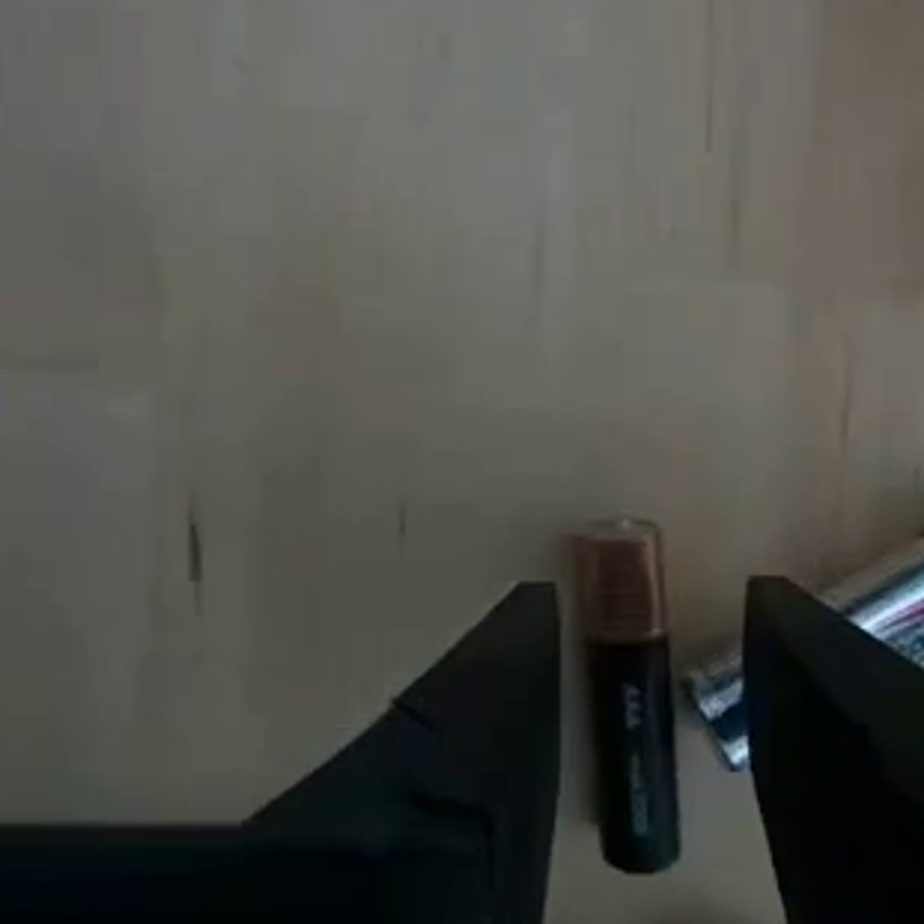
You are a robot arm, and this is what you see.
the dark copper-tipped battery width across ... 1 cm
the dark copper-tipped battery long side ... 4 cm
